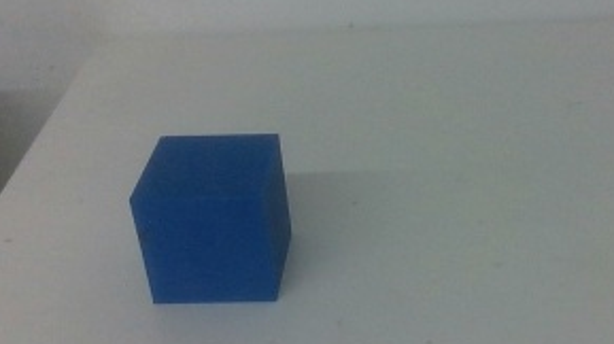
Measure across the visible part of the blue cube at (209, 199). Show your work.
Real size ≈ 6.7 cm
Endpoints: (208, 137), (212, 301)
Size in the image = √((212 - 208)² + (301 - 137)²) = 164 px
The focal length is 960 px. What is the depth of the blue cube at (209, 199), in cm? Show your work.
Depth = focal length × real size / size in the image = 960 × 6.7 / 164 = 39.2 cm
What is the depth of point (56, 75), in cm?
64.8
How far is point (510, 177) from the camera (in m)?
0.468
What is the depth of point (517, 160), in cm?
48.1
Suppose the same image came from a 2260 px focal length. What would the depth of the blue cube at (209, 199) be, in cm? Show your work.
Depth = focal length × real size / size in the image = 2260 × 6.7 / 164 = 92.3 cm
